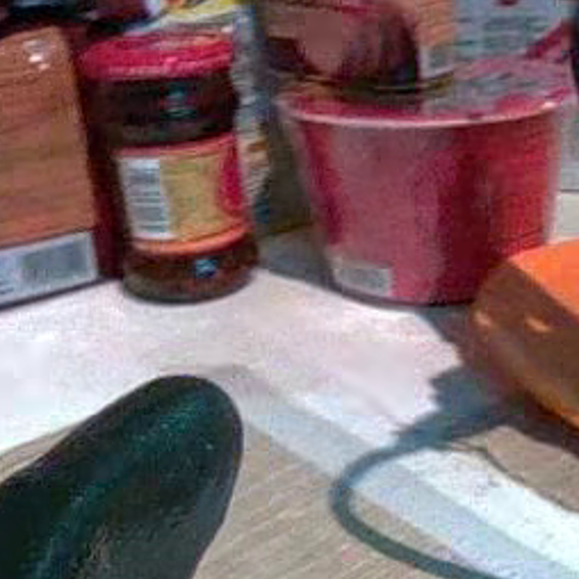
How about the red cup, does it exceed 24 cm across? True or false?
false
